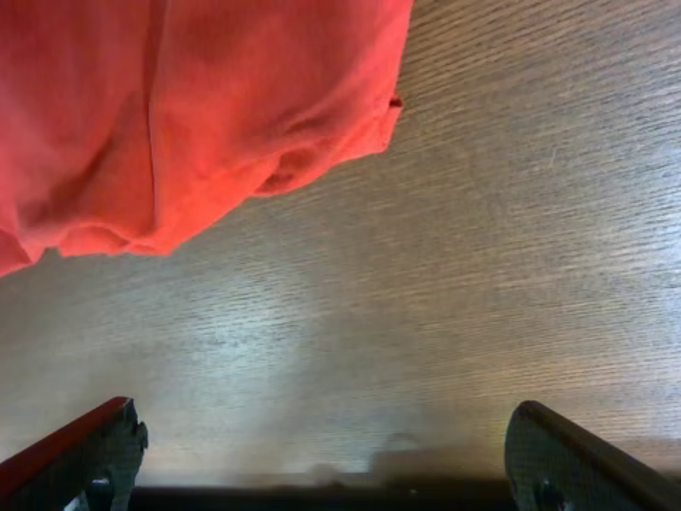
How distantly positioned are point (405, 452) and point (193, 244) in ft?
0.545

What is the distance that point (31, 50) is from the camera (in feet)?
0.617

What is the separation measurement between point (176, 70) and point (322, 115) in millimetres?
50

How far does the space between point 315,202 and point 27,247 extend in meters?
0.168

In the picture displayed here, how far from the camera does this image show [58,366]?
323mm

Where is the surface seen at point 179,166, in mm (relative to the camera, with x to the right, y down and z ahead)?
(-60, -33, 170)

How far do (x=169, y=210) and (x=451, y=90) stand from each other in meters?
0.114

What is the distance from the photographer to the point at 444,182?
177 mm

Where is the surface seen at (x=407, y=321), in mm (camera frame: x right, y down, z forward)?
(31, 31, 216)

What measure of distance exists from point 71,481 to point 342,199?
144 mm

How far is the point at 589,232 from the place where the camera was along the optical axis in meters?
0.172

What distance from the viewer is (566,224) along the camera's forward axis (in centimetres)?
17.3

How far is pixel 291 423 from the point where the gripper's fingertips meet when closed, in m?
0.200

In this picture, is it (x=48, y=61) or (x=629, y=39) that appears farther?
(x=48, y=61)

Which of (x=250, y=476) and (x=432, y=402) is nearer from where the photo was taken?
(x=432, y=402)

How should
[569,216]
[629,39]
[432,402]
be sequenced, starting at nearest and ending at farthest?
[629,39]
[569,216]
[432,402]

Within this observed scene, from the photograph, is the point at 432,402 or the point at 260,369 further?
the point at 260,369

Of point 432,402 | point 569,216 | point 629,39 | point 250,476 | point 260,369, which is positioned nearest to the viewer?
point 629,39

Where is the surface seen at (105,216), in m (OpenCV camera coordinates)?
(-0.095, -0.016, 0.182)

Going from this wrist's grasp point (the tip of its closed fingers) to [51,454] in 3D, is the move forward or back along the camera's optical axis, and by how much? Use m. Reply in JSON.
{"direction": "back", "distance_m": 0.029}

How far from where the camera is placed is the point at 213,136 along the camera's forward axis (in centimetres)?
16.2

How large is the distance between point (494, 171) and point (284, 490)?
267 mm

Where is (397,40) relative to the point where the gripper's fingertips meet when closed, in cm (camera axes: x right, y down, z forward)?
(2.1, -9.9, 4.2)

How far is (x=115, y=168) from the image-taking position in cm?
18.2

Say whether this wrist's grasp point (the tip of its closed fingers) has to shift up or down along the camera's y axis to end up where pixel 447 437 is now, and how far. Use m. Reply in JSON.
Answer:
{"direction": "down", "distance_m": 0.063}

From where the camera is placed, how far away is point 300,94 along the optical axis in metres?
0.143

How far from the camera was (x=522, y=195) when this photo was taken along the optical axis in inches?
6.76
